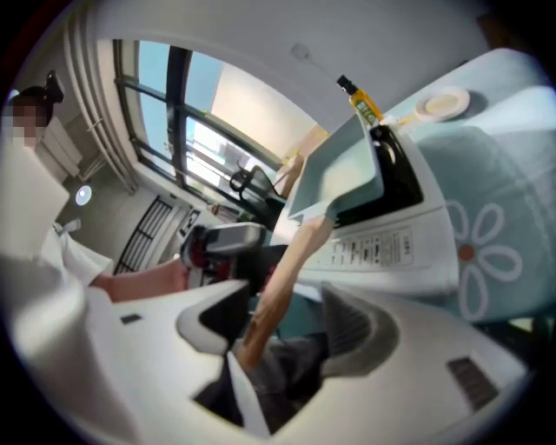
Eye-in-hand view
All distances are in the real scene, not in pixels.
measured distance the spot at pixel (375,281) to the spot at pixel (248,195) - 1.09 metres
closest between the spot at pixel (207,154) and the spot at pixel (248,195) - the spot at pixel (248,195)
the spot at pixel (174,239) depth beyond the spot at pixel (375,281) - 3.62 metres
the spot at pixel (208,112) depth value - 1.33 metres
the spot at pixel (207,154) to the spot at pixel (269,116) straight line - 1.32 metres
the spot at pixel (174,239) to the spot at pixel (285,121) dist - 4.72 metres
lens-to-spot at pixel (269,116) distance - 1.26 metres
